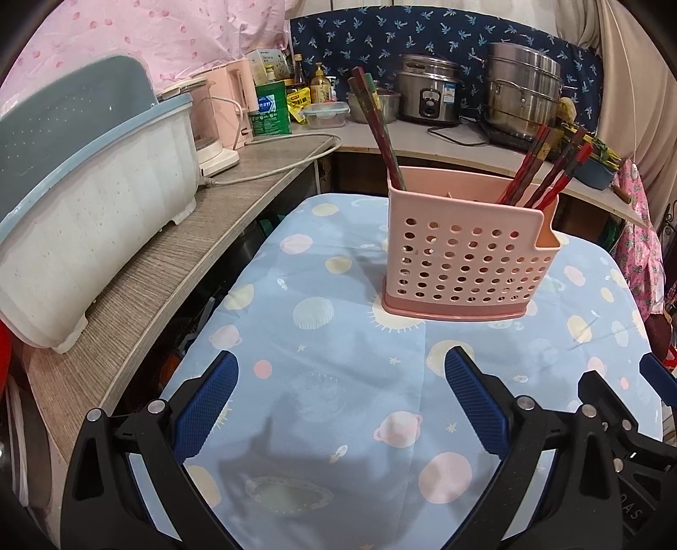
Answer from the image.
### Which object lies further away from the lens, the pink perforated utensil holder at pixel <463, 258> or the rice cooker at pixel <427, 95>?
the rice cooker

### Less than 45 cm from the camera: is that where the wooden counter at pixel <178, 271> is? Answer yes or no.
Yes

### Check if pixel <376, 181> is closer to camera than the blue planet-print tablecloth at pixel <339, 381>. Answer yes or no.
No

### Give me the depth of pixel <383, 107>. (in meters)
Maybe 0.726 m.

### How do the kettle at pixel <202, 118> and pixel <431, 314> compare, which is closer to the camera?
Pixel <431, 314> is closer.

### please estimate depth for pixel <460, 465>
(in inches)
Somewhere near 6.3 in.

